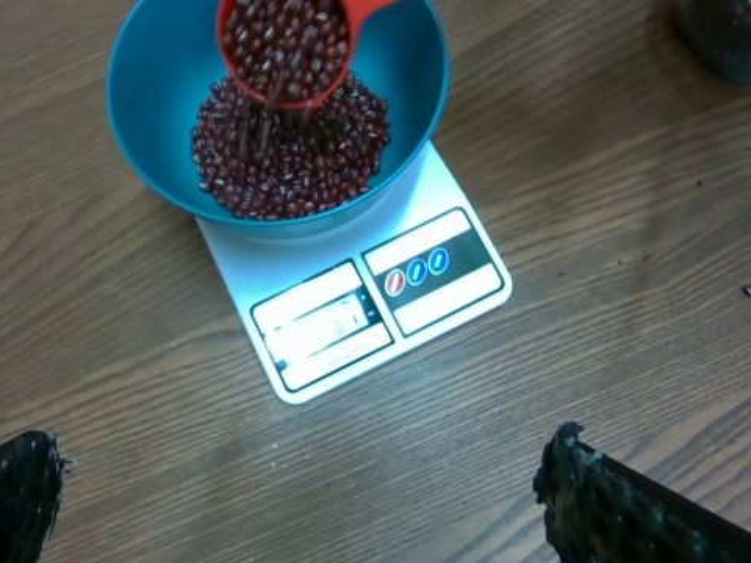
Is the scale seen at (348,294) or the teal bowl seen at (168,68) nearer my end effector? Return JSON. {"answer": "scale"}
